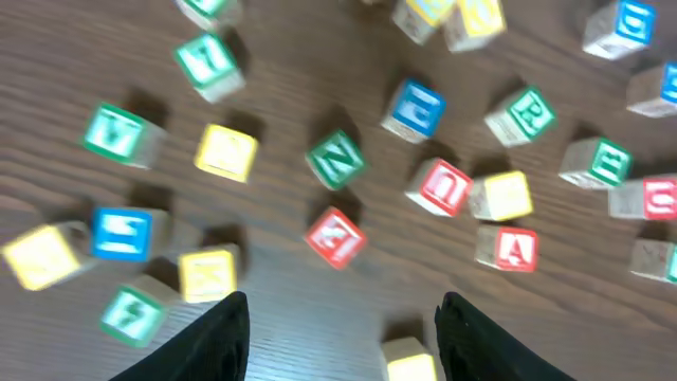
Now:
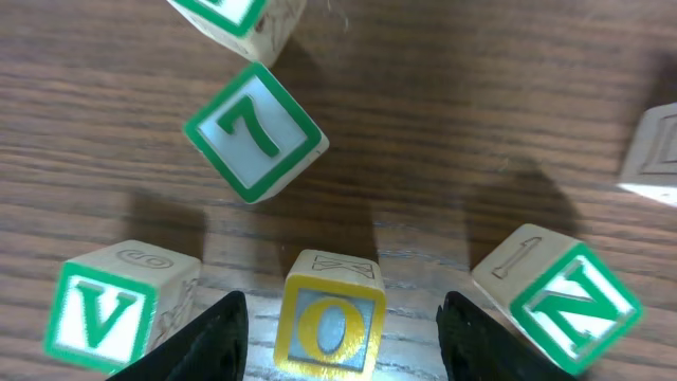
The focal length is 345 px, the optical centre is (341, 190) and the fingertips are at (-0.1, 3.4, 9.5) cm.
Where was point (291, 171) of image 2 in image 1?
[224, 80]
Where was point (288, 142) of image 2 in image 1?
[223, 66]
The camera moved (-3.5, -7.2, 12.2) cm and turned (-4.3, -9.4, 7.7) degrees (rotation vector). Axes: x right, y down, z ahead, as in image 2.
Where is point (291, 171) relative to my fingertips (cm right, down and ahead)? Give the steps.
Match in image 1: (224, 80)
Lens distortion: small
Without the rotation = (224, 80) rotated by (4.3, 9.4, -7.7) degrees = (267, 69)
Disparity in y = 69 − 171 = -102 px
Pixels from centre = 69 − 190 = -121 px
Depth = (focal length × move down − pixels from centre × move ahead) / disparity = (345 × (-7.2) − (-121) × 12.2) / (-102) = (-2484 − (-1476.2)) / (-102) = -1007.8 / (-102) = 9.9 cm
Right of the camera = (x − centre x) × depth / focal length = (291 − 341) × 9.9 / 345 = -1.4 cm
Down from the camera = (y − centre y) × depth / focal length = (171 − 190) × 9.9 / 345 = -0.5 cm
Offset = (right, down, depth) − fingertips = (-1.4, -0.5, 9.9) − (-0.1, 3.4, 9.5) = (-1.3, -3.9, 0.4) cm
Would closing now pinch that exact spot? no
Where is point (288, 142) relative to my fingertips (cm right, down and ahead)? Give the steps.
Match in image 1: (223, 66)
Lens distortion: small
Without the rotation = (223, 66) rotated by (4.3, 9.4, -7.7) degrees = (264, 55)
Disparity in y = 55 − 142 = -87 px
Pixels from centre = 55 − 190 = -135 px
Depth = (focal length × move down − pixels from centre × move ahead) / disparity = (345 × (-7.2) − (-135) × 12.2) / (-87) = (-2484 − (-1647)) / (-87) = -837 / (-87) = 9.6 cm
Right of the camera = (x − centre x) × depth / focal length = (288 − 341) × 9.6 / 345 = -1.5 cm
Down from the camera = (y − centre y) × depth / focal length = (142 − 190) × 9.6 / 345 = -1.3 cm
Offset = (right, down, depth) − fingertips = (-1.5, -1.3, 9.6) − (-0.1, 3.4, 9.5) = (-1.4, -4.7, 0.1) cm
Would closing now pinch that exact spot? no
